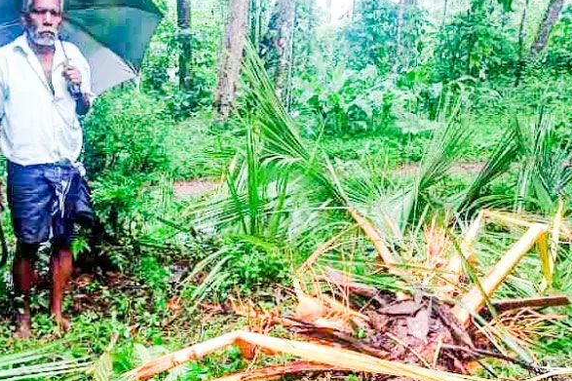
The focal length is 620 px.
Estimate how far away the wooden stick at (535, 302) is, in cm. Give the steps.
Edges: (491, 305), (568, 298)
Real span: about 28.0 cm
Apparent span = sqrt((568 - 491)^2 + (305 - 298)^2) = 77 px
Depth = focal length * real span / apparent span = 620 * 28.0 / 77 = 225.5 cm
